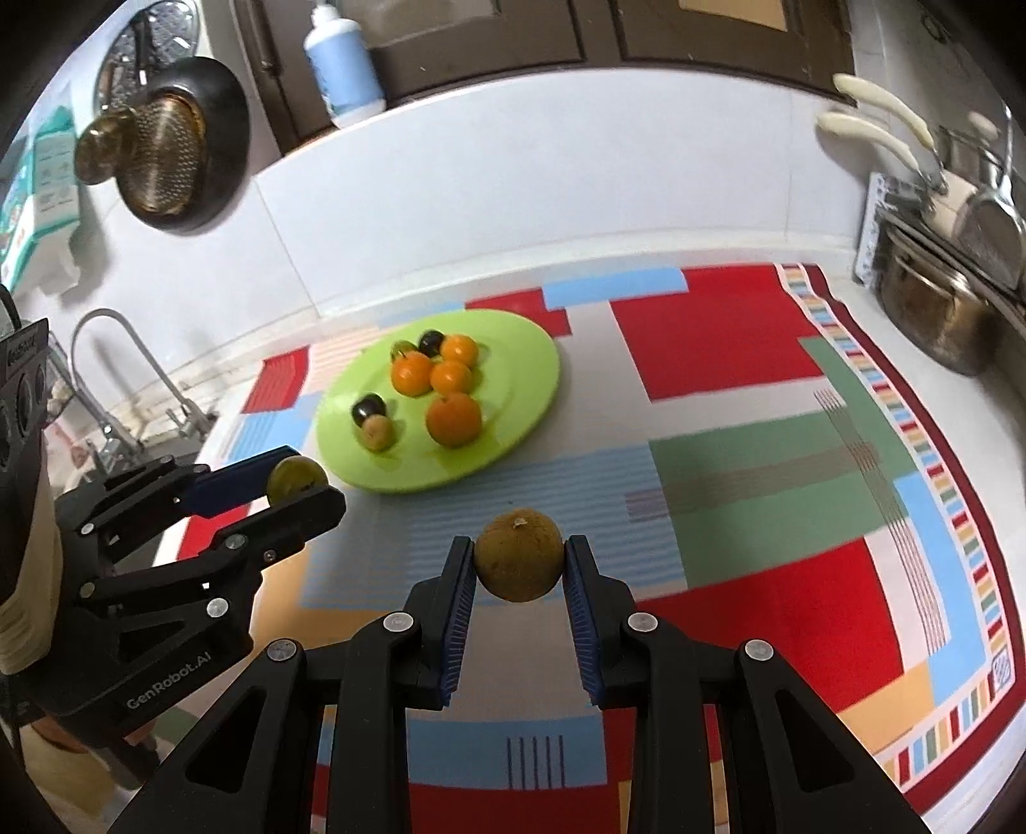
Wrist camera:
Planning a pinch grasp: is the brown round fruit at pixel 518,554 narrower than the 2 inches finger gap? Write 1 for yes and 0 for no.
1
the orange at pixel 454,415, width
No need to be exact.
4 centimeters.
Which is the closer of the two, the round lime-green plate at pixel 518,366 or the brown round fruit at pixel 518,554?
The brown round fruit.
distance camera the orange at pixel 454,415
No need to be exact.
27 centimeters.
